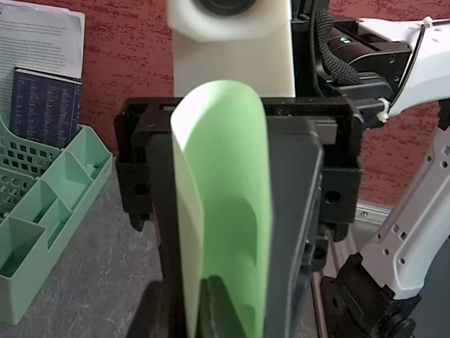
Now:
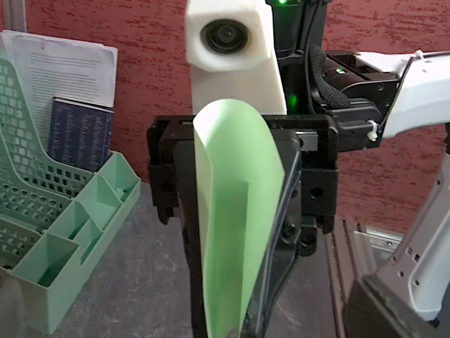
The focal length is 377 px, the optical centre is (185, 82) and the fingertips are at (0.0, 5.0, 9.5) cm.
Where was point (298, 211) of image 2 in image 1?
[314, 224]
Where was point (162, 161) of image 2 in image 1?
[135, 158]
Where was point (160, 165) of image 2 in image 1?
[132, 163]
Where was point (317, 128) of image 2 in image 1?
[335, 115]
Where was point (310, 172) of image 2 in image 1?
[327, 173]
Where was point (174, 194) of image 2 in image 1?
[148, 200]
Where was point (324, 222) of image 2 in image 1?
[335, 229]
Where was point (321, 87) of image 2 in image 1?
[327, 60]
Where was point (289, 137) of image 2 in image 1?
[307, 130]
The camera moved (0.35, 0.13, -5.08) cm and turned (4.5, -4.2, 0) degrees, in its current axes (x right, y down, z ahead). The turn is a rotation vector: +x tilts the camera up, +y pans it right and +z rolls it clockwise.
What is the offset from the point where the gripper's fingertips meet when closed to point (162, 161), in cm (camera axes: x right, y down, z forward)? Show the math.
In image 1: (135, 158)
Lens distortion: small
Corrected for the turn = (135, 158) rotated by (-4.5, 4.2, 0) degrees = (162, 189)
Parallax in y = 189 - 161 = 28 px
Pixels from centre = 189 - 82 = 107 px
Depth = (focal length * move down - pixels from centre * move ahead) / parallax = (377 * 0.13 - 107 * (-5.08)) / 28 = (49.01 - (-543.56)) / 28 = 592.57 / 28 = 21.2 cm
Right of the camera: about -1.3 cm
Down from the camera: about 4.1 cm
From the fingertips = (right, down, depth) - fingertips = (-1.3, 4.1, 21.2) - (0.0, 5.0, 9.5) = (-1.3, -0.9, 11.7) cm
Is that point where the fingertips would close? no
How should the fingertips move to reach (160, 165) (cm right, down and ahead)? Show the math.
In image 1: (132, 163)
Lens distortion: small
Corrected for the turn = (132, 163) rotated by (-4.5, 4.2, 0) degrees = (159, 194)
Parallax in y = 194 - 165 = 29 px
Pixels from centre = 194 - 82 = 112 px
Depth = (focal length * move down - pixels from centre * move ahead) / parallax = (377 * 0.13 - 112 * (-5.08)) / 29 = (49.01 - (-568.96)) / 29 = 617.97 / 29 = 21.3 cm
Right of the camera: about -1.4 cm
Down from the camera: about 4.4 cm
From the fingertips = (right, down, depth) - fingertips = (-1.4, 4.4, 21.3) - (0.0, 5.0, 9.5) = (-1.4, -0.6, 11.8) cm
Is that point where the fingertips would close? no
